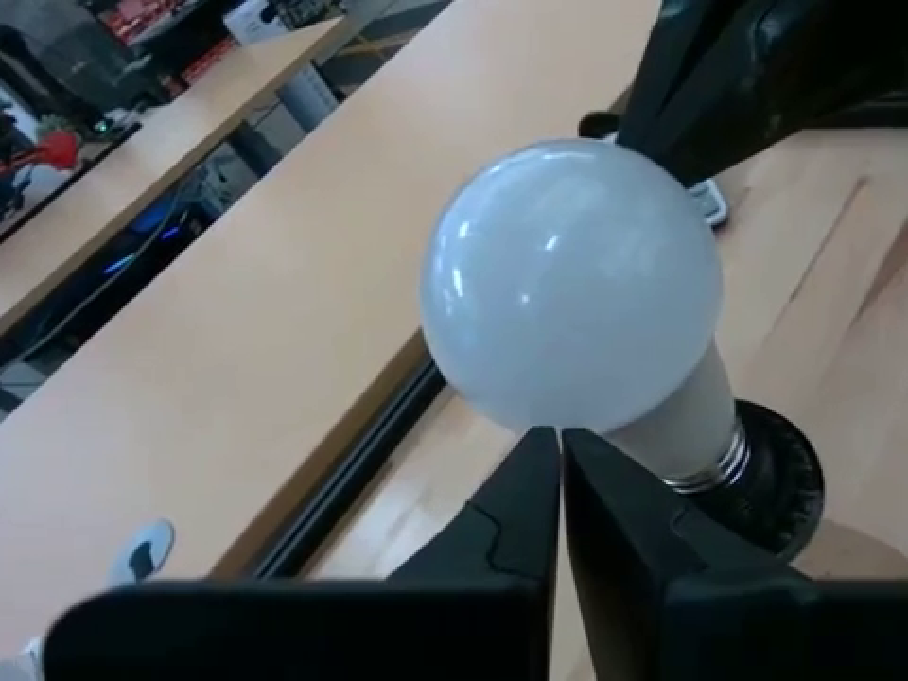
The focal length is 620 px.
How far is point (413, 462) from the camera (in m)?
0.52
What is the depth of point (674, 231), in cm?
10.9
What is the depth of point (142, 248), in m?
2.06
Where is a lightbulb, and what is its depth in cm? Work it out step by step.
Position in the image: (572, 282)
Endpoints: (432, 243), (712, 336)
Apparent size = sqrt((712 - 432)**2 + (336 - 243)**2) = 295 px
Actual size ~ 5.4 cm
Depth = focal length * actual size / apparent size = 620 * 5.4 / 295 = 11.3 cm
